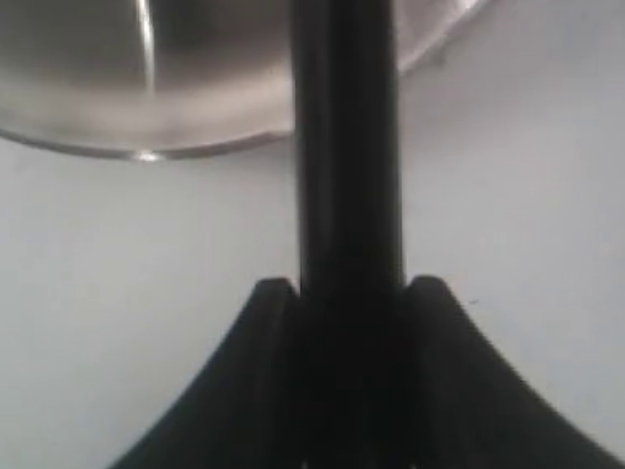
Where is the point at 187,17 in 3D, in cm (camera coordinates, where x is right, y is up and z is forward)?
(-3.1, 5.5, 20.0)

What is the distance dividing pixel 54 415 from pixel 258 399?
22.4cm

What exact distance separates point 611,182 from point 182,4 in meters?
0.113

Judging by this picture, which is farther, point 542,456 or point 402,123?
point 402,123

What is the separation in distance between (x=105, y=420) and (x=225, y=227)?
0.309 feet

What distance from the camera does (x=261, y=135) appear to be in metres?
0.199

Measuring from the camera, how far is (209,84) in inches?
7.93

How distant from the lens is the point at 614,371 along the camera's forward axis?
21.3 centimetres

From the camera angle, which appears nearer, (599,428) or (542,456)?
(542,456)

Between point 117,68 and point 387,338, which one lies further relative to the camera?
point 117,68

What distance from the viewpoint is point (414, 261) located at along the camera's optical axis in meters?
0.216

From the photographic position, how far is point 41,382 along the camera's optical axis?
28.6 cm

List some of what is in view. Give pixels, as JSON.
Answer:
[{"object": "paring knife", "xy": [348, 113]}]

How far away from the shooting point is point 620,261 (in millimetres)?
198

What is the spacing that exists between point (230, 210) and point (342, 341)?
0.131 metres

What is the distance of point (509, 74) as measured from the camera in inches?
7.30

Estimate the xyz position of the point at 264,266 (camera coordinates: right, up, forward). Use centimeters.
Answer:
(-1.4, -0.9, 23.3)

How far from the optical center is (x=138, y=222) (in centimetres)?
24.0
